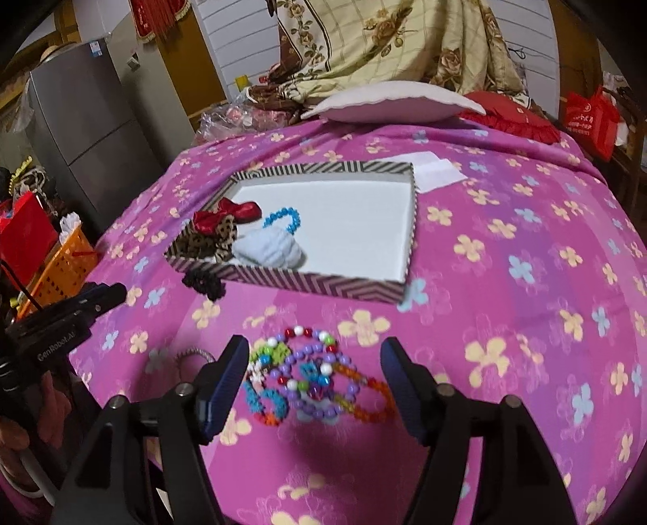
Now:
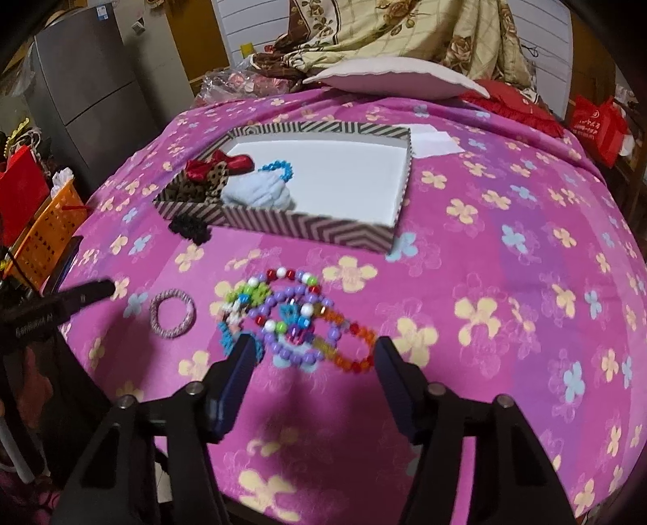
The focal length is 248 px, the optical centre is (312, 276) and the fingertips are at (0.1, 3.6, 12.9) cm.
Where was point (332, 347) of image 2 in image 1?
[351, 401]
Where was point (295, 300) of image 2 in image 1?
[314, 359]
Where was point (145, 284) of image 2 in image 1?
[164, 340]
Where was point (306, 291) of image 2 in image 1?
[324, 349]
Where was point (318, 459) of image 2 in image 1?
[343, 500]
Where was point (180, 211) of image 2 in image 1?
[193, 266]
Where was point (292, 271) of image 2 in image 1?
[309, 330]
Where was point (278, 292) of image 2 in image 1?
[297, 351]
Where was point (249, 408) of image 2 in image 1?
[277, 458]
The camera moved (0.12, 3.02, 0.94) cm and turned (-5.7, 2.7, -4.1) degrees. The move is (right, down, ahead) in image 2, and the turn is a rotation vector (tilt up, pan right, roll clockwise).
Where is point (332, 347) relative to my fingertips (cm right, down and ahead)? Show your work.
Match in image 1: (351, 401)
Lens distortion: too large to triangulate
Estimated depth: about 17.2 cm
Right of the camera: about 1.4 cm
Down from the camera: about 5.1 cm
From the fingertips = (right, down, depth) - fingertips = (1.4, 5.1, 17.2) - (0.1, 3.6, 12.9) = (1.3, 1.5, 4.3) cm
Between the fingers? no
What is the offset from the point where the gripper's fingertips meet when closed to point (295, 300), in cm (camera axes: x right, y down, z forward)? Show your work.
Match in image 1: (314, 359)
Lens distortion: too large to triangulate
Estimated depth: about 20.5 cm
Right of the camera = (x - centre x) * depth / focal length = (295 - 312) * 20.5 / 248 = -1.4 cm
Down from the camera = (y - centre y) * depth / focal length = (300 - 276) * 20.5 / 248 = 2.0 cm
From the fingertips = (right, down, depth) - fingertips = (-1.4, 2.0, 20.5) - (0.1, 3.6, 12.9) = (-1.5, -1.6, 7.6) cm
Between the fingers? no
